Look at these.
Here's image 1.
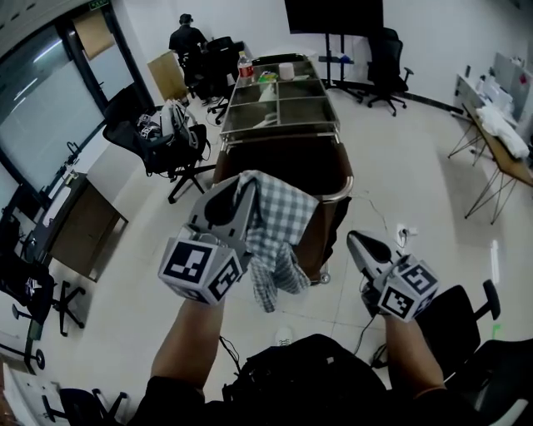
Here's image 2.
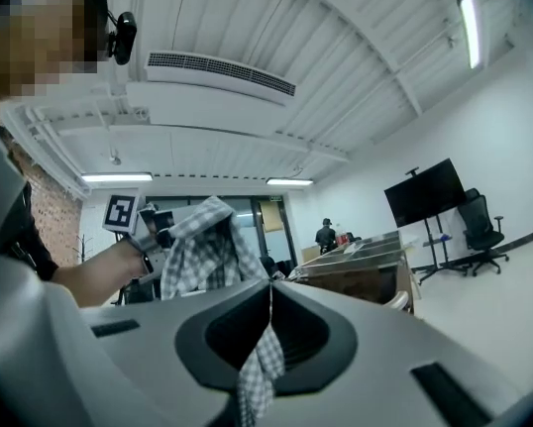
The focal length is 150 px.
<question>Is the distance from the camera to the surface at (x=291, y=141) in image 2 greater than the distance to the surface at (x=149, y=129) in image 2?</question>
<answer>yes</answer>
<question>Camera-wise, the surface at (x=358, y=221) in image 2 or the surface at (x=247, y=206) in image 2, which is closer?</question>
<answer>the surface at (x=358, y=221) in image 2</answer>
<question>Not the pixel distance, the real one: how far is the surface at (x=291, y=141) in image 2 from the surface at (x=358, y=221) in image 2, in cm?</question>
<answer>~231 centimeters</answer>
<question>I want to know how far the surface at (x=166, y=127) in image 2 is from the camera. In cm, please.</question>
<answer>~145 centimeters</answer>
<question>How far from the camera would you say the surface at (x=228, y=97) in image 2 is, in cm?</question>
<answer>~119 centimeters</answer>
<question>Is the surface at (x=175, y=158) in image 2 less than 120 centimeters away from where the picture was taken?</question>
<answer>no</answer>
